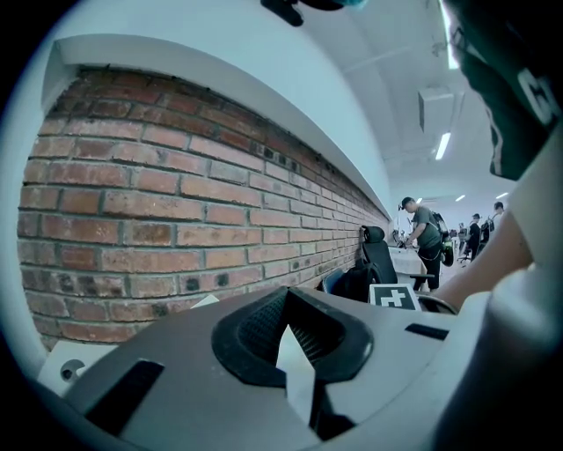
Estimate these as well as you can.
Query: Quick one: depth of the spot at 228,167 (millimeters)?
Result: 340 millimeters
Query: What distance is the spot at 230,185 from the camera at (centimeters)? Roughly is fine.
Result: 34 centimeters
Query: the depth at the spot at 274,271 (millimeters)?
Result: 441 millimeters
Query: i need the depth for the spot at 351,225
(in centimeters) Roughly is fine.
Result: 98 centimeters
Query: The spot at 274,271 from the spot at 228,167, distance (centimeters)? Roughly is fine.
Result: 36 centimeters
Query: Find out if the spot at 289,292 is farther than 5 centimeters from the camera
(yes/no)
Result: yes
